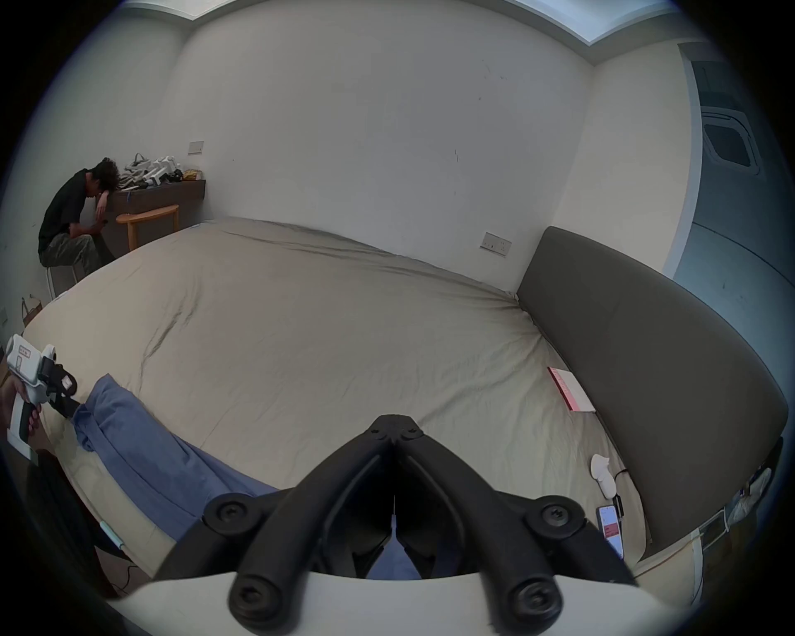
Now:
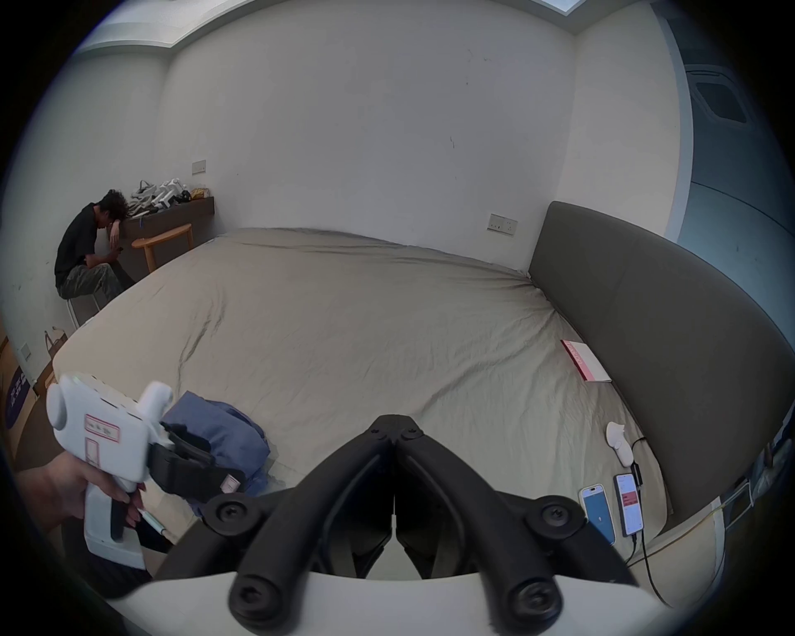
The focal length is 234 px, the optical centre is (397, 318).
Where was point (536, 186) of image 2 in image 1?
[534, 209]
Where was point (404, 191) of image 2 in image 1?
[401, 199]
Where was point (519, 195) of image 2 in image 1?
[516, 216]
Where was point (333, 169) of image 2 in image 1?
[331, 167]
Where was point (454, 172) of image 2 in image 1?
[453, 185]
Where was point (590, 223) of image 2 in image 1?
[586, 252]
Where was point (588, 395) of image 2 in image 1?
[574, 426]
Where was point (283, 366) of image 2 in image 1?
[255, 374]
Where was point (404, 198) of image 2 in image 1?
[400, 206]
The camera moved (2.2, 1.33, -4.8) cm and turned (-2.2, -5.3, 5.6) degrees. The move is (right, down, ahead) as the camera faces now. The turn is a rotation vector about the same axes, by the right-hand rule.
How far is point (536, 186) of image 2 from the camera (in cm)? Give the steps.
Same point in image 1: (534, 209)
Lens distortion: too large to triangulate
Depth by eye ≈ 108.1 cm
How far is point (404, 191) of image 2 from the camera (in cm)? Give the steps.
Same point in image 1: (401, 199)
Lens distortion: too large to triangulate
Depth by eye ≈ 120.6 cm
